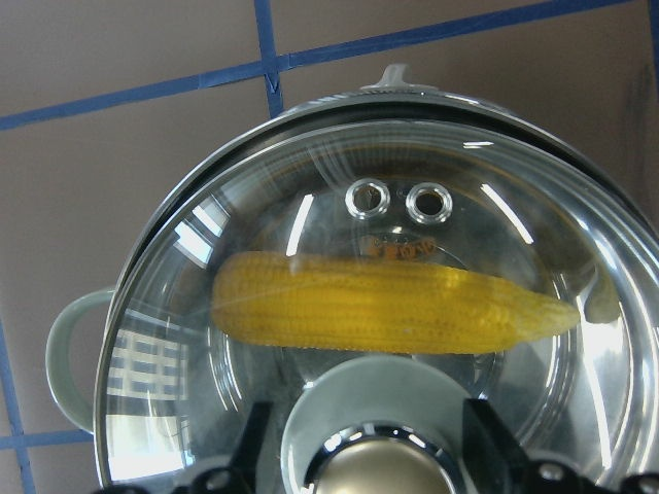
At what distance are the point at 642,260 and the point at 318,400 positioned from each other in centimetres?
13.0

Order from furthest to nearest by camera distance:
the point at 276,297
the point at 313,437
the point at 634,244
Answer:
the point at 276,297 → the point at 634,244 → the point at 313,437

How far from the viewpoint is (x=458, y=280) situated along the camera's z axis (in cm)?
22.6

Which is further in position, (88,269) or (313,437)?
(88,269)

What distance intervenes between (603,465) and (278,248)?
0.18 metres

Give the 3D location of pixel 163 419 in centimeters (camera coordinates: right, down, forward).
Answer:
(-8.0, 8.1, 22.0)

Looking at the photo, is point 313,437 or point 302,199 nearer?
point 313,437

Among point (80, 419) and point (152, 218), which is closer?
point (152, 218)

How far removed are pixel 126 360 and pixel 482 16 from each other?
0.28 meters

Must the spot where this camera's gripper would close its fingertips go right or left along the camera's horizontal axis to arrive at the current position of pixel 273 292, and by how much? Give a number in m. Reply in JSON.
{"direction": "left", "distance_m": 0.041}

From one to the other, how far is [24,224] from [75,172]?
58 mm

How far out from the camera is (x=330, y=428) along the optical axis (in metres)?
0.15

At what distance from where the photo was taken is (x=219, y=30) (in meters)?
0.32

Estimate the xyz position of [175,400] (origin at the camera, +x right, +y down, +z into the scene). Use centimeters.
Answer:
(-7.6, 7.4, 22.5)

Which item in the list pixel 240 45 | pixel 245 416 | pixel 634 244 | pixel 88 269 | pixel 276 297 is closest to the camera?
pixel 634 244

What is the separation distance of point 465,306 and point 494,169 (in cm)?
6.6

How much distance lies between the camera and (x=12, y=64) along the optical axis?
34.0 cm

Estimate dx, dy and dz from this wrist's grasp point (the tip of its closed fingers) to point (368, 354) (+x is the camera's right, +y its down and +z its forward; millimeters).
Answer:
(6, -2, 90)

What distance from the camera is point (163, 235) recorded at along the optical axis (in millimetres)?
195

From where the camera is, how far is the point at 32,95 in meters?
0.34

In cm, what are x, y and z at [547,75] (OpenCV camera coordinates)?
(13.1, -10.4, 29.4)

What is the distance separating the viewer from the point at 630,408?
0.651 ft

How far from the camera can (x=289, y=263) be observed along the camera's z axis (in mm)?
234

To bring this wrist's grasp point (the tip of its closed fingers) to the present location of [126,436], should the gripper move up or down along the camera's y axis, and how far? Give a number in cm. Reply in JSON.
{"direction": "down", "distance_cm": 2.4}

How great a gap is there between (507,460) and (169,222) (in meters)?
0.15

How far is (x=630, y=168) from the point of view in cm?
29.2

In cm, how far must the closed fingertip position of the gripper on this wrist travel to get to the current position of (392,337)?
6.9
